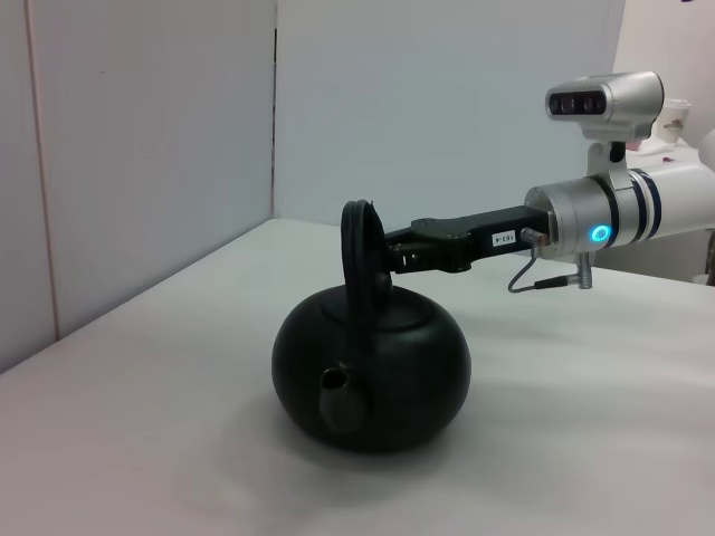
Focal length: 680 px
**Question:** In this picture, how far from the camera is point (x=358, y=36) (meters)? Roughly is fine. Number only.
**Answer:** 0.81

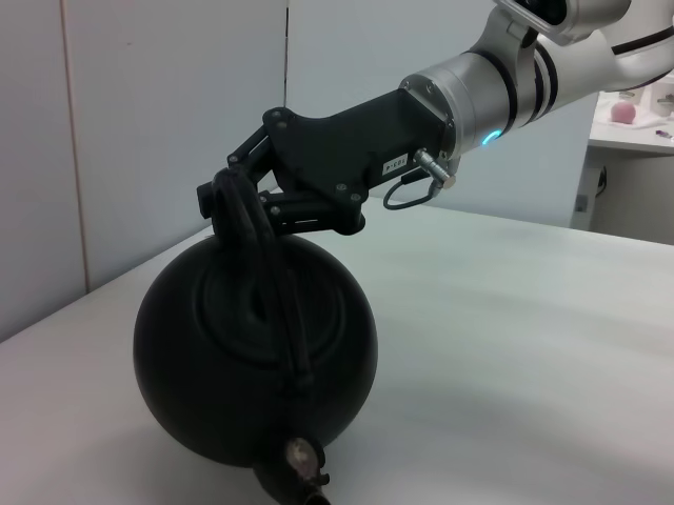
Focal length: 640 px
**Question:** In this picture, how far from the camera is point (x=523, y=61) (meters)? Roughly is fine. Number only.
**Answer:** 0.37

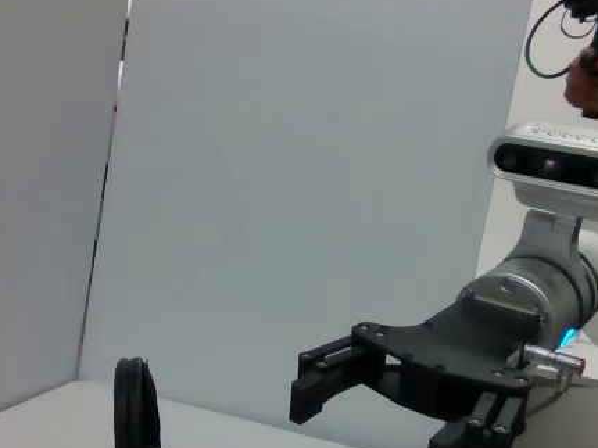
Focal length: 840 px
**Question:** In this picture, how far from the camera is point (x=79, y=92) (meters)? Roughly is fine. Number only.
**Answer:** 0.81

